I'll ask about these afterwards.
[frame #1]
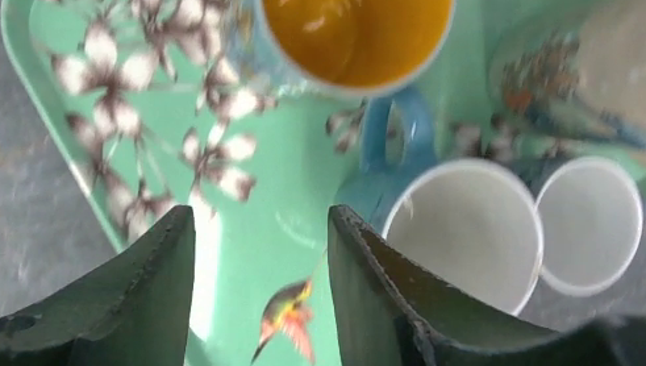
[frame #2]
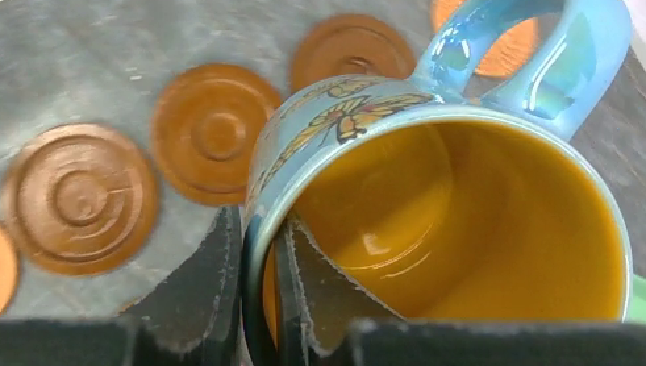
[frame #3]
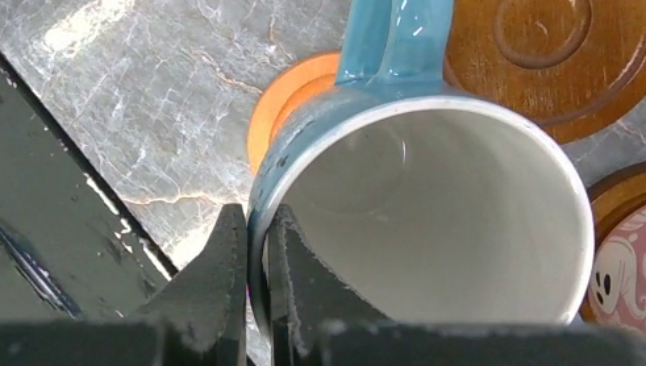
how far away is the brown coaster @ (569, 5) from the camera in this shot approximately 0.246 metres
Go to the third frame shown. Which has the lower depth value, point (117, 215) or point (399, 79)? point (399, 79)
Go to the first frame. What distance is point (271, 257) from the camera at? approximately 0.343 metres
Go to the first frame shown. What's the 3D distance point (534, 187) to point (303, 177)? approximately 0.127 metres
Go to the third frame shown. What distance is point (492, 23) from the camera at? approximately 0.248 metres
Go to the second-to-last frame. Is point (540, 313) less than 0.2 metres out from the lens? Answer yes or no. yes
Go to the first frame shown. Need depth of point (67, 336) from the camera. approximately 0.064 metres
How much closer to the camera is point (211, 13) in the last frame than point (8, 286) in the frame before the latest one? 0.123 metres
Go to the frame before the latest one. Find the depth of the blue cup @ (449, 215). approximately 0.183 metres
